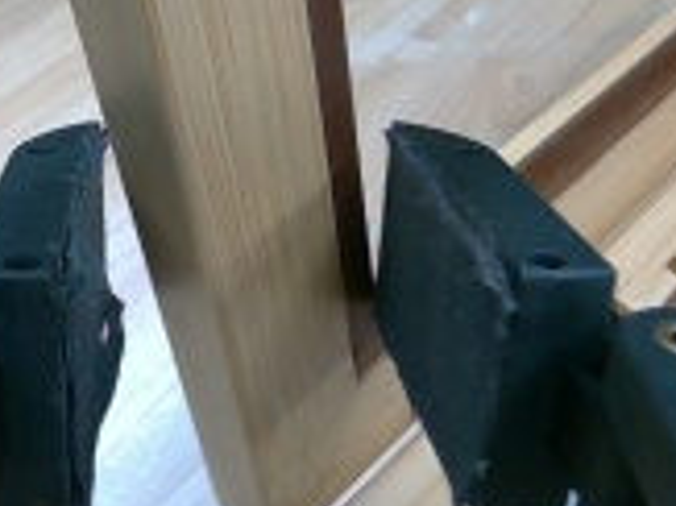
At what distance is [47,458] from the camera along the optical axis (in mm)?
79

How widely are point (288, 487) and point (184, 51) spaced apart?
0.063 m

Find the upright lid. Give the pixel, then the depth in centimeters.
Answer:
(201,55), 7.4 centimeters

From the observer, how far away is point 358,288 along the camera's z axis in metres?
0.101

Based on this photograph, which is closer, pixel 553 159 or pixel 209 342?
pixel 209 342

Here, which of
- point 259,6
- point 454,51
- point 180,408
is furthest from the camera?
point 454,51

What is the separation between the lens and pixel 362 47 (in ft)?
0.989

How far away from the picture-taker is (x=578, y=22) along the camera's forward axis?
325 mm

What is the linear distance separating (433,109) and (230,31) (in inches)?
8.48

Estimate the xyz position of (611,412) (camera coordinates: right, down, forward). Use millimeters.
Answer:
(21, 13, 77)

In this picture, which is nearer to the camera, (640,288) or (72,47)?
(640,288)

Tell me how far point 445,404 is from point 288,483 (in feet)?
0.107

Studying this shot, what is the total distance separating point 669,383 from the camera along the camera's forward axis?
7.2cm

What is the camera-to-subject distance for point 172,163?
77mm

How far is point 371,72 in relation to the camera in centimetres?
29.4

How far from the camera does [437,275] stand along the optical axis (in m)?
0.091

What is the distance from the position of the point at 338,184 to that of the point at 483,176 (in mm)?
15

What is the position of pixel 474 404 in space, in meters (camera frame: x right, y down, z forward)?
(0.012, 0.014, 0.085)
